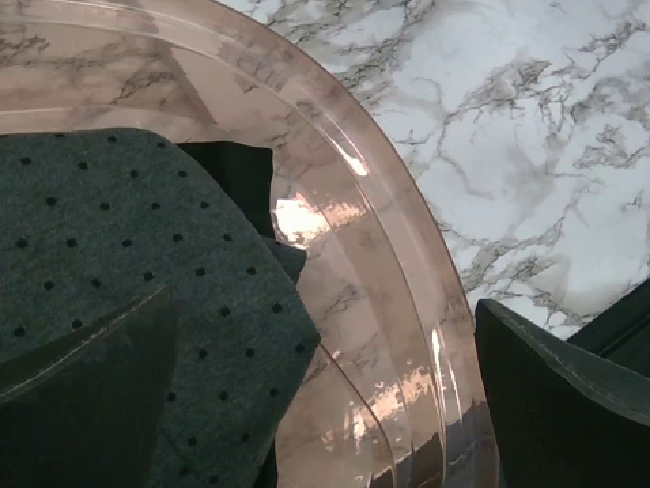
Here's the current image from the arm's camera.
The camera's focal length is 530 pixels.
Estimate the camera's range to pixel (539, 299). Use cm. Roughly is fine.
41 centimetres
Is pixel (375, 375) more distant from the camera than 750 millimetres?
no
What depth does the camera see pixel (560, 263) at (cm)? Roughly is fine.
42 centimetres
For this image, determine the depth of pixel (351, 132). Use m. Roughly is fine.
0.28 metres
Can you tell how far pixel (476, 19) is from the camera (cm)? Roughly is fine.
46 centimetres
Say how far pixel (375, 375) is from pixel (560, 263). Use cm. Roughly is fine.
18 centimetres
